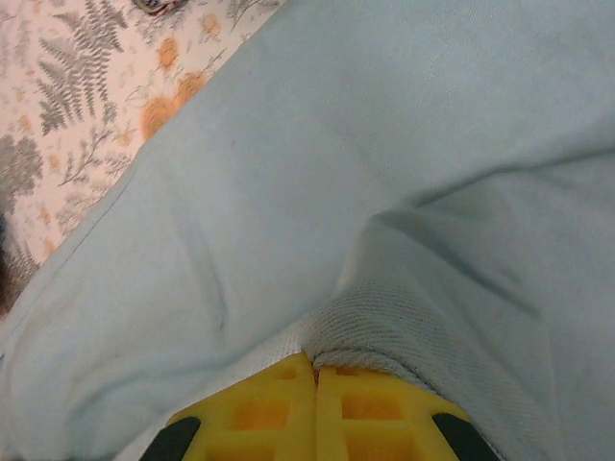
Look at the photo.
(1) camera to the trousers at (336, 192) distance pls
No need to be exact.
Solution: Roughly 24 centimeters from the viewpoint.
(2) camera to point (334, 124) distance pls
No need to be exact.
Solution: Roughly 24 centimeters from the viewpoint.
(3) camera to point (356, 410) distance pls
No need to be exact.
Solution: Roughly 7 centimeters from the viewpoint.
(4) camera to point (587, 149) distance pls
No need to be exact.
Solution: Roughly 18 centimeters from the viewpoint.
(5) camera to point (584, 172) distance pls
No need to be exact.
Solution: Roughly 18 centimeters from the viewpoint.
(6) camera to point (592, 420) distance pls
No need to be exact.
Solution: Roughly 20 centimeters from the viewpoint.
